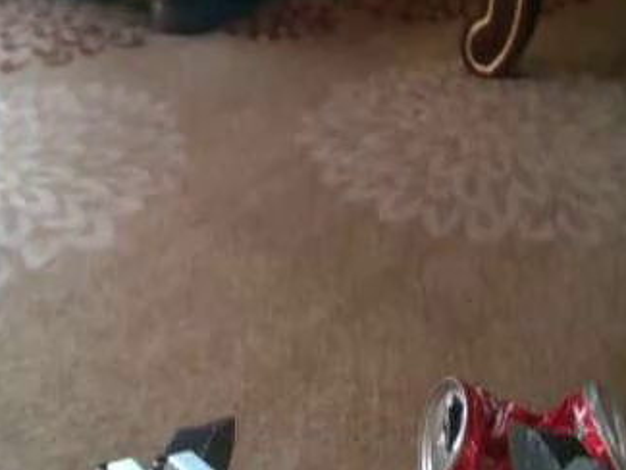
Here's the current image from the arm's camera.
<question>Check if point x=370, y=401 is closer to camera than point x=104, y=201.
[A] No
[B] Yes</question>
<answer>B</answer>
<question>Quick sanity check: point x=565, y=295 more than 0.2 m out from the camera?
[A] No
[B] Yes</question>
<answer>B</answer>
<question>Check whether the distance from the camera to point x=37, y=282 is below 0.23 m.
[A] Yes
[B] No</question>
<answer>B</answer>
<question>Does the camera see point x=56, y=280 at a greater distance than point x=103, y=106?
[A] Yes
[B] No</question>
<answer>B</answer>
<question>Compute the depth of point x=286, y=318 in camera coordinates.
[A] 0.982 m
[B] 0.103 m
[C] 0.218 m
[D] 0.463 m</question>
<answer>D</answer>
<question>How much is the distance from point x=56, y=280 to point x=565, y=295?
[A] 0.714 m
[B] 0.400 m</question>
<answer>B</answer>
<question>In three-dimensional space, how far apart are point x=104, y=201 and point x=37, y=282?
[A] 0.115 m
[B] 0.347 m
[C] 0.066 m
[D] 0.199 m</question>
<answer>A</answer>
